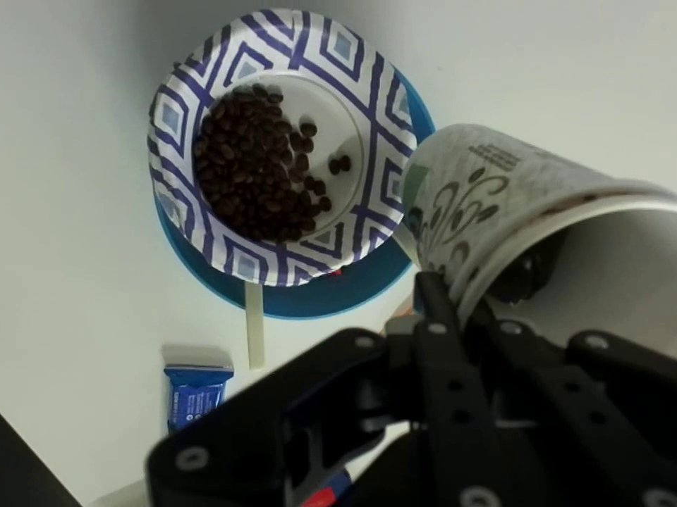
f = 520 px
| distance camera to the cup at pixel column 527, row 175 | 16 centimeters. |
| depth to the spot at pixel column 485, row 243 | 15 centimeters. |
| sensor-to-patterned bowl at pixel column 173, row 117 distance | 27 centimeters. |
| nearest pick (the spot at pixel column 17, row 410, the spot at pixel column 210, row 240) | The spot at pixel column 210, row 240. |
